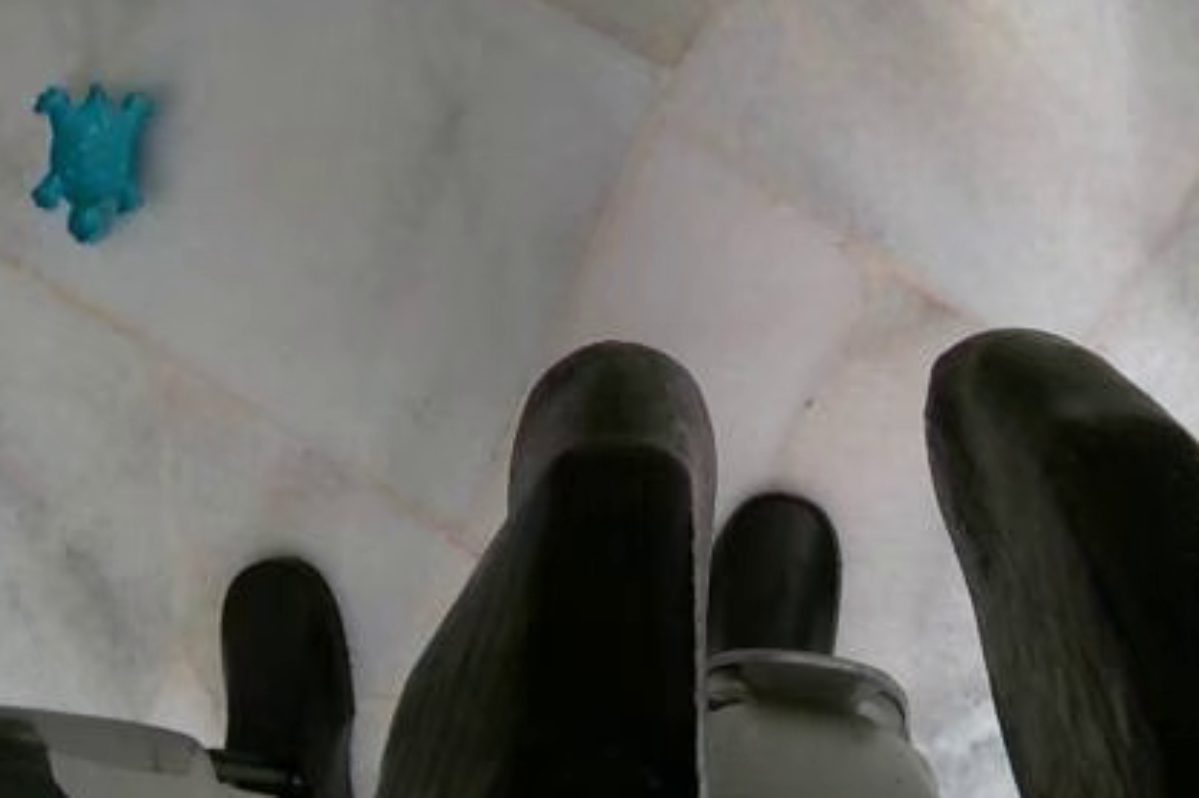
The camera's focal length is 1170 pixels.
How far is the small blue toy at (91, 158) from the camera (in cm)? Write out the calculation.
Physical size ~ 9.2 cm
Opposite edges: (89, 243), (94, 85)
Size in the image = sqrt((94 - 89)**2 + (243 - 85)**2) = 158 px
Depth = focal length * physical size / size in the image = 1170 * 9.2 / 158 = 68.1 cm
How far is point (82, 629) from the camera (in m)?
0.675
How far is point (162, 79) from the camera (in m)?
0.684
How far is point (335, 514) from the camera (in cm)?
66.0
